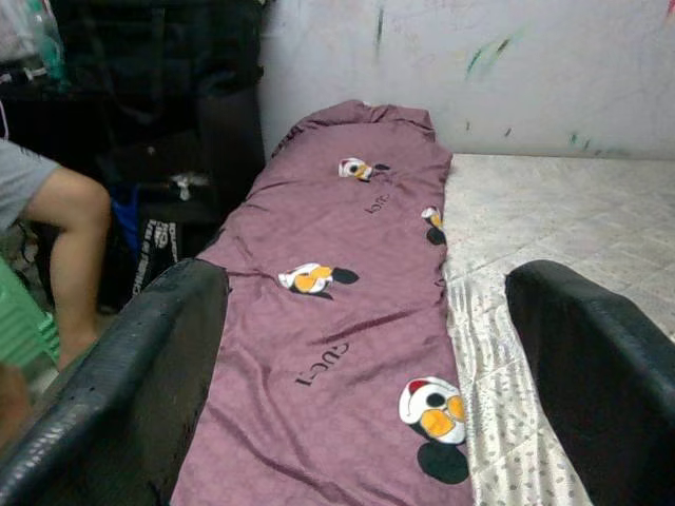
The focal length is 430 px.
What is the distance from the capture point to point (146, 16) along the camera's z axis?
36.25 inches

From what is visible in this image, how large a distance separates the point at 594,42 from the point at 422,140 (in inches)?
19.71

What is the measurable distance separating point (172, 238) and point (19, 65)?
61.7 cm

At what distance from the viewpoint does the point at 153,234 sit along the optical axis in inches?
46.52

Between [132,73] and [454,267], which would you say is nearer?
[454,267]

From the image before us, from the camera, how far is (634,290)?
28.05 inches

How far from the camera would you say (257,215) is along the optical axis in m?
0.959

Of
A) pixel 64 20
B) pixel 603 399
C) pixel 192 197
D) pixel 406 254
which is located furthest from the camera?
pixel 192 197

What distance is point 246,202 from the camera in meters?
1.029

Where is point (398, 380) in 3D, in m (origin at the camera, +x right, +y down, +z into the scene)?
(0.074, 0.167, 0.543)

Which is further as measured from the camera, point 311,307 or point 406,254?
point 406,254

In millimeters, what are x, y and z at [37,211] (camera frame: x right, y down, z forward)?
(-674, -83, 951)

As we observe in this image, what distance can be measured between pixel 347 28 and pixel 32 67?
0.870 metres

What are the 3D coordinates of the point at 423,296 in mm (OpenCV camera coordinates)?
(133, 77, 680)

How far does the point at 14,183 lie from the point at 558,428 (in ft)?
3.691

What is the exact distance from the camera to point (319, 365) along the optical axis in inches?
22.41

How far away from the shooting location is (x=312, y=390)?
1.738ft

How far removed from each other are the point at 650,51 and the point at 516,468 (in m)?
1.149

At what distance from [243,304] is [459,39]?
0.952m

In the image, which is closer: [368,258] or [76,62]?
[368,258]

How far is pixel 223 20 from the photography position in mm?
984

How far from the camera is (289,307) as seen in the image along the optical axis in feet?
2.206

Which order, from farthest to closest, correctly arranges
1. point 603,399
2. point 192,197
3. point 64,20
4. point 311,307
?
1. point 192,197
2. point 64,20
3. point 311,307
4. point 603,399
